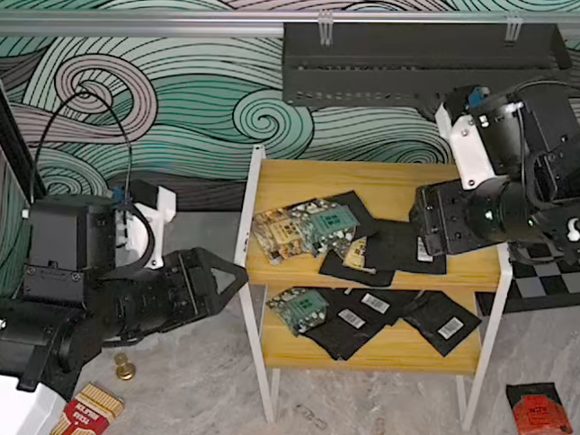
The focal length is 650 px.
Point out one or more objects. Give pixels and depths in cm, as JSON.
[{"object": "black tea bag", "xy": [443, 322], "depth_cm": 87.5}, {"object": "green jasmine tea bag", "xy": [302, 308], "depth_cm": 88.6}]
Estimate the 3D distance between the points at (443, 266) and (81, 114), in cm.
73.7
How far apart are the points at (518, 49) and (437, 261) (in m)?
0.439
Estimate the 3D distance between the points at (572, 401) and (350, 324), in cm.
37.4
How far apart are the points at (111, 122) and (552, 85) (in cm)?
86.5
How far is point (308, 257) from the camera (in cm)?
72.6
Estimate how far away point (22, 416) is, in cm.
43.8
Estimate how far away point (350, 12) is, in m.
0.977
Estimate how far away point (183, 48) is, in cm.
103.3
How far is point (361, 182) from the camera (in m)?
0.805
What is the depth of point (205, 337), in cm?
106.1
